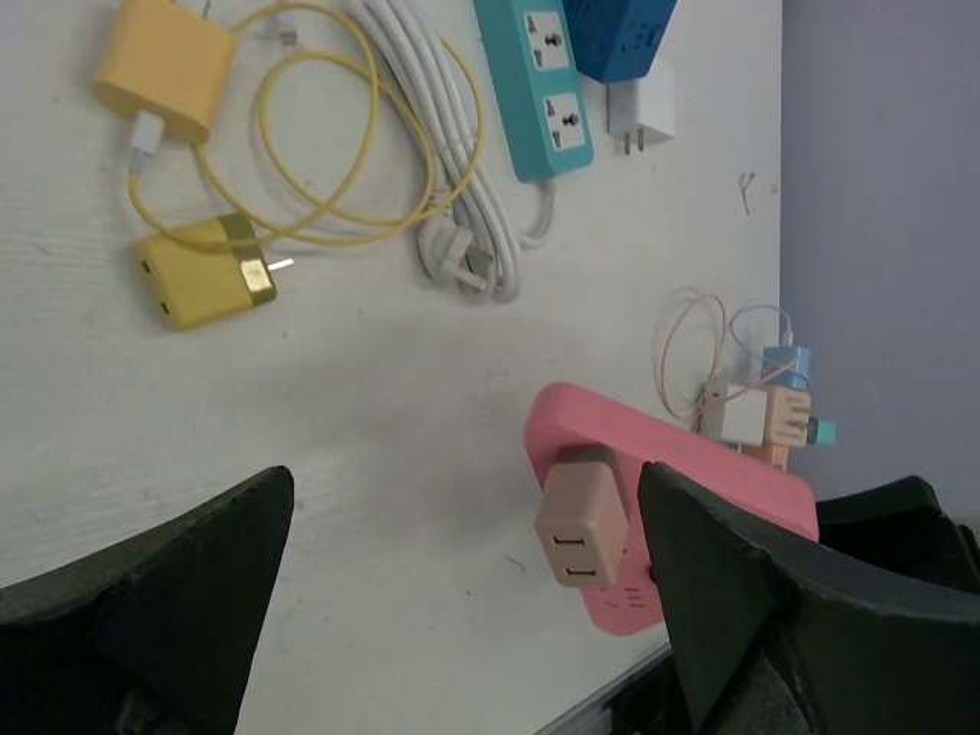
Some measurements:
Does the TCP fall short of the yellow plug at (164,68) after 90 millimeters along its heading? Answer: Yes
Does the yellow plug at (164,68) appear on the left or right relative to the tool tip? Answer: Left
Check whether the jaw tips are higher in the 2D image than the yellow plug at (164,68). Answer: No
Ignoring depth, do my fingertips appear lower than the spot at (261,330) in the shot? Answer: Yes
